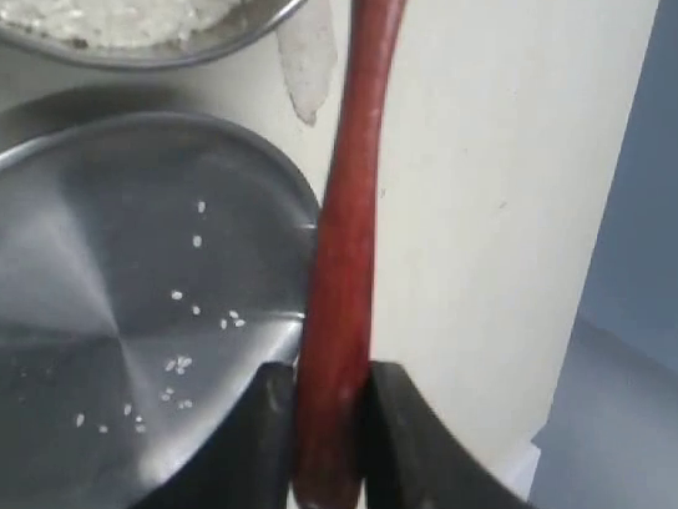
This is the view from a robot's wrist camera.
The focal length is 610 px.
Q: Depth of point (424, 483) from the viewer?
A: about 77 mm
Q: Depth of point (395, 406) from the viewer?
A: about 97 mm
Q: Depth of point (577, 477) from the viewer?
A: about 1110 mm
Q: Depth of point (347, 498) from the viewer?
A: about 105 mm
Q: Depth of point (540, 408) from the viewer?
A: about 759 mm
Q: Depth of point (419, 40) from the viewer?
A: about 302 mm
